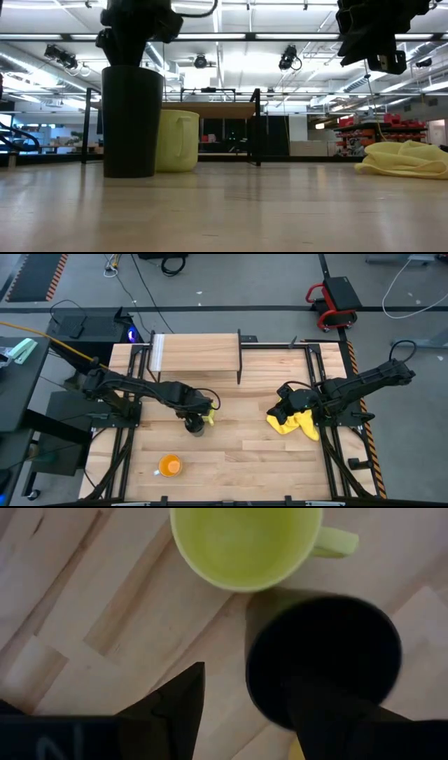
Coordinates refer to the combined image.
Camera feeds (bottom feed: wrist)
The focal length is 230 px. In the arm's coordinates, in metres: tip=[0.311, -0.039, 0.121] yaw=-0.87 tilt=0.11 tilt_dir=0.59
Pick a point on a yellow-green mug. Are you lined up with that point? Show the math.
Yellow-green mug: at (245, 543)
Going straight down, the gripper lands at: (234, 625)
Offset right in the picture ≈ 0.010 m
Offset up in the picture ≈ 0.080 m
Picture right, in the arm's axes = (cos(yaw), sin(yaw)) = (cos(-0.87), sin(-0.87)) = (0.645, -0.764)
Picture up, in the arm's axes = (-sin(yaw), cos(yaw)) = (0.764, 0.645)
Move = offset right × picture right + offset up × picture up = 0.010 × (0.645, -0.764) + 0.080 × (0.764, 0.645) = (0.068, 0.044) m
New position = tip + move = (0.311, -0.039) + (0.068, 0.044) = (0.379, 0.005) m
Distance to move = √(0.068² + 0.044²) = 0.081 m
Lined up (within 0.02 m)? 0.081 ≥ 0.02, so no
